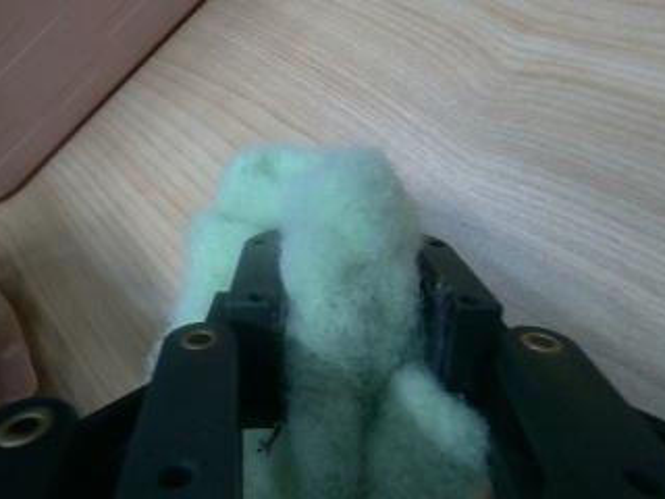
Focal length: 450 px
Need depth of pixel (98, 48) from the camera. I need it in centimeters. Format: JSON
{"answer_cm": 18.8}
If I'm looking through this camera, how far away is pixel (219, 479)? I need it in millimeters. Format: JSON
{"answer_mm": 47}
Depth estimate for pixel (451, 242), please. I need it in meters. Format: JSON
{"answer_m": 0.123}
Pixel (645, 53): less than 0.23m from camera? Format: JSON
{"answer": true}
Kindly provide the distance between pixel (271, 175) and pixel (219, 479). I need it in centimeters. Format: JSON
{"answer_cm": 7.6}
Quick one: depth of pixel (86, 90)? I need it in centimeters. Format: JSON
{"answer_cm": 19.5}
